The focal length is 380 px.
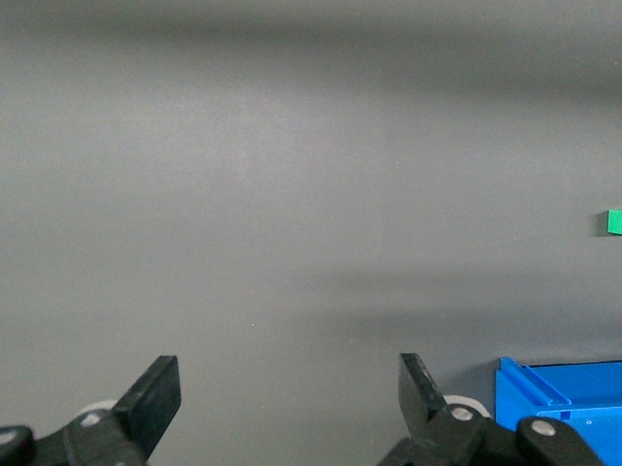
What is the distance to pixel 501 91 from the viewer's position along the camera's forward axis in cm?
57.2

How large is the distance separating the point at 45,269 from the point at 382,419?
0.577m

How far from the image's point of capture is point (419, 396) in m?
0.120

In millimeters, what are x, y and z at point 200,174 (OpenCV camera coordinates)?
(-168, -93, 557)

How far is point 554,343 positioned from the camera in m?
0.609

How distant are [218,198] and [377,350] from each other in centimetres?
34.2

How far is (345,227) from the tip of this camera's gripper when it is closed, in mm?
415

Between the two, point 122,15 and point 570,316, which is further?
point 570,316

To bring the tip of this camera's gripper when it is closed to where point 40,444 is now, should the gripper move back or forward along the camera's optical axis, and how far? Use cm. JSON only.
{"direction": "back", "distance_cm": 6.1}

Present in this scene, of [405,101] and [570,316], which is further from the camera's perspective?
[570,316]

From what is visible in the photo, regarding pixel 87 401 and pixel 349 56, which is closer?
pixel 349 56

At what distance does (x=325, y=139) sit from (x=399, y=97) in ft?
0.417

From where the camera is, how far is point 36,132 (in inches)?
21.22

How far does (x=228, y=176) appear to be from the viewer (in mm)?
559

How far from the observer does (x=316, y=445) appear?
23.95 inches

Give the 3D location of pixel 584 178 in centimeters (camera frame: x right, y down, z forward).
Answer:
(42.4, -9.3, 58.5)

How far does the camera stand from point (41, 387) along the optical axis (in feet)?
1.917

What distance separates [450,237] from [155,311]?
473 millimetres

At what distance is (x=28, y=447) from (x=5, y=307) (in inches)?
24.25

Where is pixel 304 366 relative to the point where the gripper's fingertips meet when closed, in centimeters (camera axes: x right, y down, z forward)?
(-0.4, 14.2, 42.8)

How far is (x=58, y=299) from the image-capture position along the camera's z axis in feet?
1.867

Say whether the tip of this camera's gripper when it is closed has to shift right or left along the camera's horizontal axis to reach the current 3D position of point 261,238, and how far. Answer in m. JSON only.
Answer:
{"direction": "left", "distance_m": 0.068}

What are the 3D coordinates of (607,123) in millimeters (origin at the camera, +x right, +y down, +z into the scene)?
(455, -176, 578)

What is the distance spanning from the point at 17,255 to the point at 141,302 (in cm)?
19.4

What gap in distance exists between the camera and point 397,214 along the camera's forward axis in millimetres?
594
